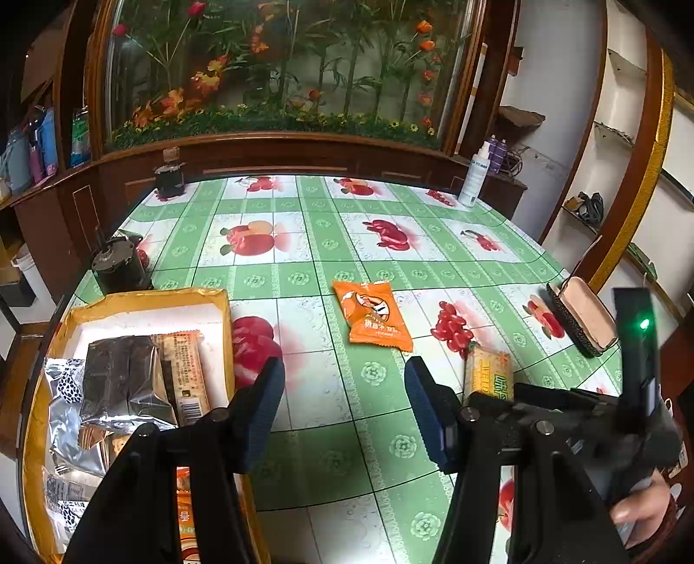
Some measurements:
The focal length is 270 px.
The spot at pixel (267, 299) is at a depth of 26.5 cm.
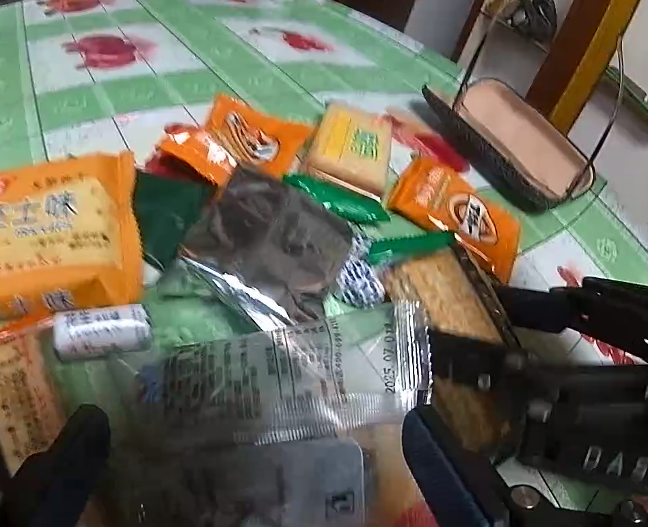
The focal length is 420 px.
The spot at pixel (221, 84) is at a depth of 29.4 cm.
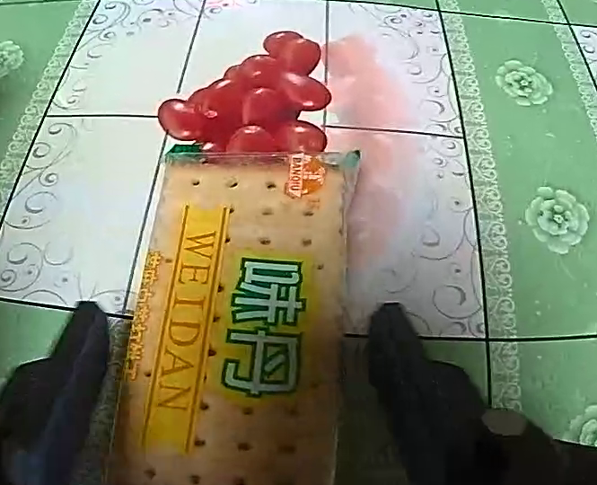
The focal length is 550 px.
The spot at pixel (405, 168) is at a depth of 16.6 cm.
